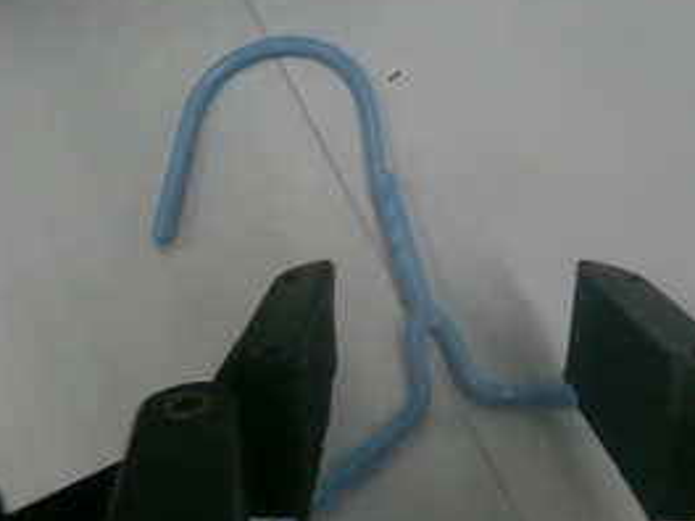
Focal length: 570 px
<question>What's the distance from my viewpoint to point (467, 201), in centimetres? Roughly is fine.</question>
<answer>~13 centimetres</answer>
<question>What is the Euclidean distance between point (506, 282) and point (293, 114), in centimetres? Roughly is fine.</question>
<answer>~7 centimetres</answer>
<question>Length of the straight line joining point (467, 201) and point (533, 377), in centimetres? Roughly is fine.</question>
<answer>~4 centimetres</answer>
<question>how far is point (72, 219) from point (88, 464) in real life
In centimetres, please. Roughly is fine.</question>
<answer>~6 centimetres</answer>
